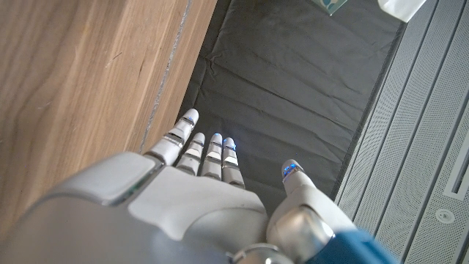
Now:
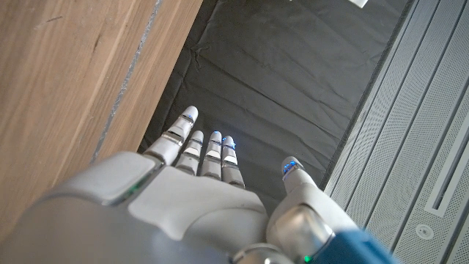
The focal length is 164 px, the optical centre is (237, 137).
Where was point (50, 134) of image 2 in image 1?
[109, 152]
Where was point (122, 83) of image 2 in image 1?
[155, 99]
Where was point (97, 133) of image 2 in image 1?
[137, 147]
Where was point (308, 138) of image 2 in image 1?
[322, 132]
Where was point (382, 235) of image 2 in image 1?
[401, 221]
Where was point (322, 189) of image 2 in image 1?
[339, 182]
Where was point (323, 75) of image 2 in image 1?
[334, 70]
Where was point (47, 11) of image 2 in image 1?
[114, 50]
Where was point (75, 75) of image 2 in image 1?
[126, 98]
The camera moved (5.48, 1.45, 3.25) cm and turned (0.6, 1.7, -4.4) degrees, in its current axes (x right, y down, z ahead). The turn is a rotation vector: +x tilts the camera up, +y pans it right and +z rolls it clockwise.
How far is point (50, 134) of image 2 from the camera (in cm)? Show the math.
Same point in image 1: (109, 152)
Lens distortion: small
With the camera's turn undone = (109, 152) rotated by (-0.6, -1.7, 4.4) degrees = (100, 144)
Parallax in x = 100 - 50 = 50 px
Pixels from centre = 100 - 237 = -137 px
Depth = (focal length * move right - pixels from centre * move ahead) / parallax = (164 * 5.48 - (-137) * 3.25) / 50 = (898.72 - (-445.25)) / 50 = 1343.97 / 50 = 26.9 cm
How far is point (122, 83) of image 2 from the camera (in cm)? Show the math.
Same point in image 1: (155, 99)
Lens distortion: small
With the camera's turn undone = (155, 99) rotated by (-0.6, -1.7, 4.4) degrees = (152, 94)
Parallax in x = 152 - 122 = 30 px
Pixels from centre = 152 - 237 = -85 px
Depth = (focal length * move right - pixels from centre * move ahead) / parallax = (164 * 5.48 - (-85) * 3.25) / 30 = (898.72 - (-276.25)) / 30 = 1174.97 / 30 = 39.2 cm
